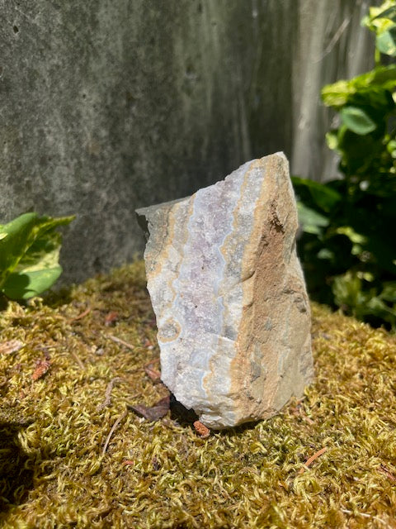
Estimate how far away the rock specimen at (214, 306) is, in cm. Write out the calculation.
Edge pixels: (230, 173), (263, 419)
Physical size: about 9.5 cm
Size in pixels = sqrt((263 - 230)^2 + (419 - 173)^2) = 248 px
Focal length: about 410 px
Distance from the camera = focal length * physical size / size in pixels = 410 * 9.5 / 248 = 15.7 cm
